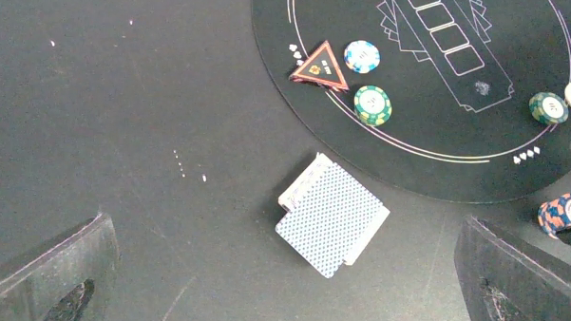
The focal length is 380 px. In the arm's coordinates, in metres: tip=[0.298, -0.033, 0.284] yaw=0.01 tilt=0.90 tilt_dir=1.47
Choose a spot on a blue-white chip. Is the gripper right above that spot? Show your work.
Blue-white chip: at (362, 56)
Spot straight below the gripper: (247, 274)
Offset right in the image: about 0.122 m
Offset up in the image: about 0.238 m
Image right, in the arm's axes = (cos(yaw), sin(yaw)) = (cos(0.01), sin(0.01)) = (1.000, 0.010)
Image up, in the arm's axes = (-sin(yaw), cos(yaw)) = (-0.010, 1.000)
Move = offset right * image right + offset up * image up = 0.122 * (1.000, 0.010) + 0.238 * (-0.010, 1.000) = (0.120, 0.239) m
Target = tip + move = (0.298, -0.033) + (0.120, 0.239) = (0.418, 0.206) m
Length of the move = sqrt(0.120^2 + 0.239^2) = 0.267 m
Lined up (within 0.02 m)? 0.267 >= 0.02, so no
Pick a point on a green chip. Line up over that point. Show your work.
Green chip: at (372, 103)
Spot straight below the gripper: (247, 274)
Offset right in the image: about 0.128 m
Offset up in the image: about 0.174 m
Image right, in the arm's axes = (cos(yaw), sin(yaw)) = (cos(0.01), sin(0.01)) = (1.000, 0.010)
Image up, in the arm's axes = (-sin(yaw), cos(yaw)) = (-0.010, 1.000)
Move = offset right * image right + offset up * image up = 0.128 * (1.000, 0.010) + 0.174 * (-0.010, 1.000) = (0.126, 0.175) m
Target = tip + move = (0.298, -0.033) + (0.126, 0.175) = (0.424, 0.142) m
Length of the move = sqrt(0.126^2 + 0.175^2) = 0.216 m
Lined up before the move (within 0.02 m)? 0.216 >= 0.02, so no
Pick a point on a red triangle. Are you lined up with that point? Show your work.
Red triangle: at (319, 69)
Spot straight below the gripper: (247, 274)
Offset right in the image: about 0.070 m
Offset up in the image: about 0.214 m
Image right, in the arm's axes = (cos(yaw), sin(yaw)) = (cos(0.01), sin(0.01)) = (1.000, 0.010)
Image up, in the arm's axes = (-sin(yaw), cos(yaw)) = (-0.010, 1.000)
Move = offset right * image right + offset up * image up = 0.070 * (1.000, 0.010) + 0.214 * (-0.010, 1.000) = (0.068, 0.215) m
Target = tip + move = (0.298, -0.033) + (0.068, 0.215) = (0.366, 0.182) m
Length of the move = sqrt(0.068^2 + 0.215^2) = 0.225 m
Lined up (within 0.02 m)? 0.225 >= 0.02, so no
